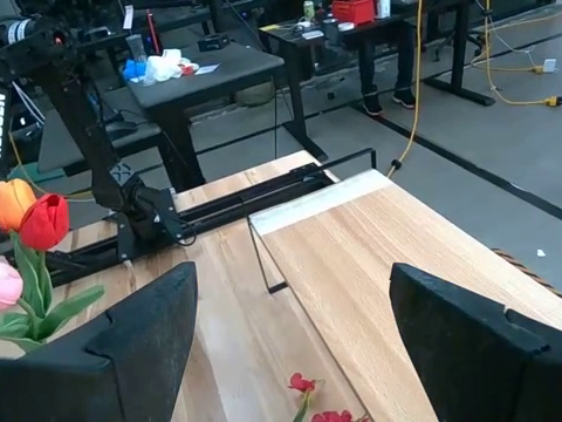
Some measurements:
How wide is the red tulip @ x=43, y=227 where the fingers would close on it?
1.7 in
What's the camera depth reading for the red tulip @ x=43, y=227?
11.0 in
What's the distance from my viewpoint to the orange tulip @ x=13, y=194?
11.9 in
